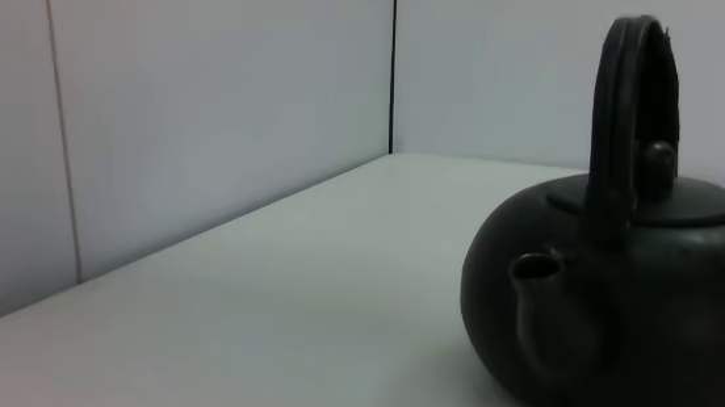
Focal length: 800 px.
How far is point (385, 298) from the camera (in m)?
0.457
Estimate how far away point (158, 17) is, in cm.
50.7
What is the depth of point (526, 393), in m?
0.321
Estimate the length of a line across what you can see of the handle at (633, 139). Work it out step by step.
Actual span ≈ 8.5 cm
Opposite edges: (623, 234), (647, 16)
Span in pixels = √((647 - 623)² + (234 - 16)²) = 219 px
